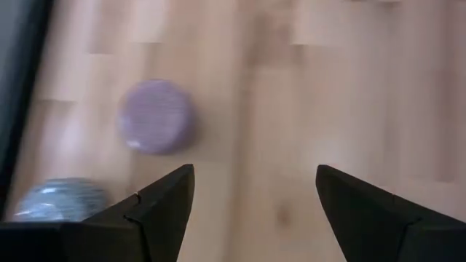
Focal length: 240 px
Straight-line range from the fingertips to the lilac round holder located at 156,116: eleven centimetres.
